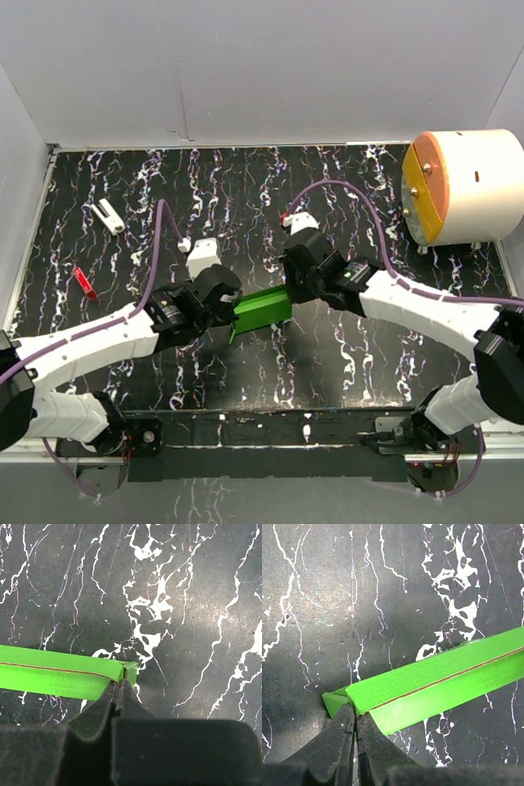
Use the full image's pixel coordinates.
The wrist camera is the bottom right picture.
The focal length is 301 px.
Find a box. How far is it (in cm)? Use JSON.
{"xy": [452, 677], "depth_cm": 15.2}
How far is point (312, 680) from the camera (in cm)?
22.2
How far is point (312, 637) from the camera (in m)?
0.219
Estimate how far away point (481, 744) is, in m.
0.273
